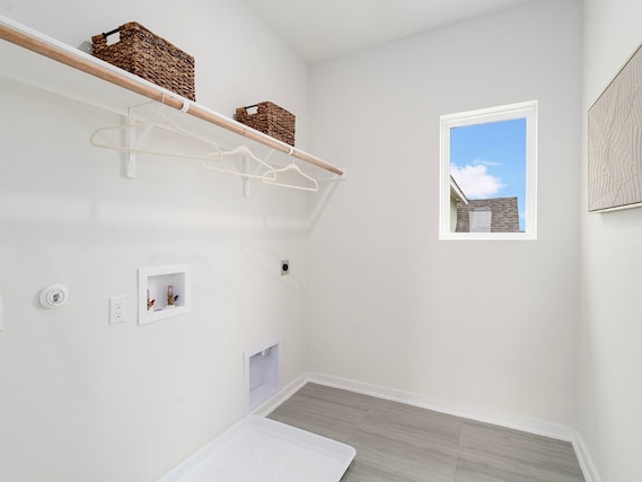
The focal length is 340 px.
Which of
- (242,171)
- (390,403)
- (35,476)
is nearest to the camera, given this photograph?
(35,476)

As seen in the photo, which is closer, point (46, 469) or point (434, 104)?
point (46, 469)

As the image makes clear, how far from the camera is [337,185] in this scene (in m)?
2.95

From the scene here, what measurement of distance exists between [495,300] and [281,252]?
5.34ft

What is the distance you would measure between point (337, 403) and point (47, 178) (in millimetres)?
2394

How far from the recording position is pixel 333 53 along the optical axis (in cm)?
290

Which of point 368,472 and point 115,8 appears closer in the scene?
point 115,8

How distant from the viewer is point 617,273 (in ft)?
5.12

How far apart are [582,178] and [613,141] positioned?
681 millimetres

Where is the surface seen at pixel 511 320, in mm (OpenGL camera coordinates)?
(1323, -549, -2367)

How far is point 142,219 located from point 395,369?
2.19 metres

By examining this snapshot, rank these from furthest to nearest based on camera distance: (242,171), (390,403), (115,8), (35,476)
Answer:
(390,403), (242,171), (115,8), (35,476)

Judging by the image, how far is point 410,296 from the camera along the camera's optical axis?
106 inches

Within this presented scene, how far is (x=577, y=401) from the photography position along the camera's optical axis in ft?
7.23

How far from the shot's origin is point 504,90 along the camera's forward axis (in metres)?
2.37

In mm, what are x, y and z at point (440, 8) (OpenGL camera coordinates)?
(827, 1613, -2351)

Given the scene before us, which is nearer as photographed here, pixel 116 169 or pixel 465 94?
pixel 116 169

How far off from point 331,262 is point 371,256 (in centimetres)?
38

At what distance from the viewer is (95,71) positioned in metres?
1.08

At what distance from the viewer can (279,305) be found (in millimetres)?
2710

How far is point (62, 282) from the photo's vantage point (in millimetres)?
1294

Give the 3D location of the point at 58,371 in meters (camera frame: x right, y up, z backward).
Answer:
(-1.02, -0.51, -1.28)

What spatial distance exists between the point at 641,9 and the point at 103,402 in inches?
107
